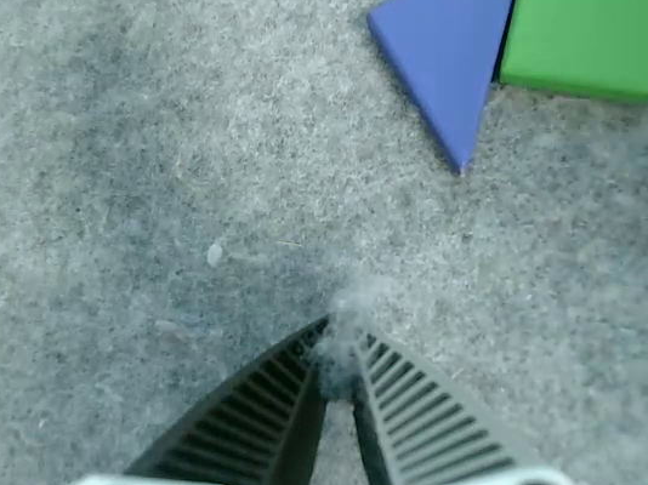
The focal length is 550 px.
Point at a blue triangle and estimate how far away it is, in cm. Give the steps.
Position in the image: (454, 40)
Edge pixels: (372, 34), (495, 65)
Size in the image = √((495 - 372)² + (65 - 34)²) = 127 px
Actual size ≈ 3.2 cm
Distance from the camera = focal length · actual size / size in the image = 550 · 3.2 / 127 = 13.9 cm
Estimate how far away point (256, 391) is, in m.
0.104
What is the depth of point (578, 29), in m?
0.128
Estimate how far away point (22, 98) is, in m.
0.165
